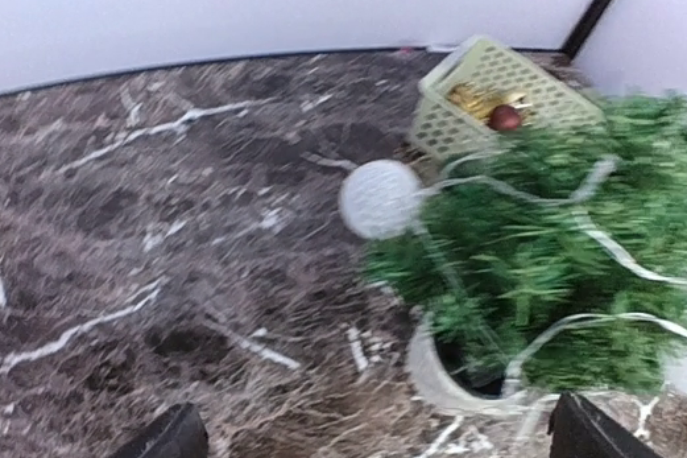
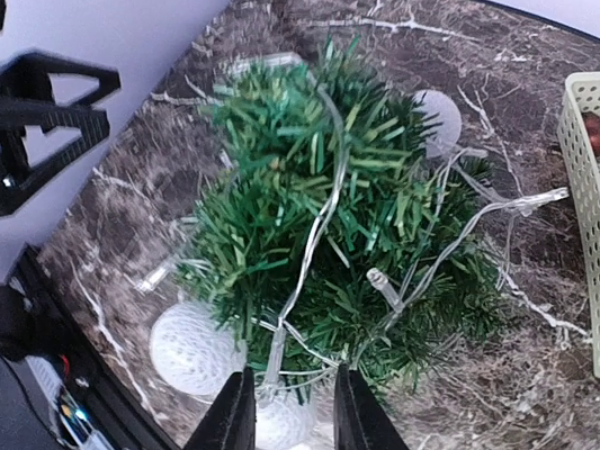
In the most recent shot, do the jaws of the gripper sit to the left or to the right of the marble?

left

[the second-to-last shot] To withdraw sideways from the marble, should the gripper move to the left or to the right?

right

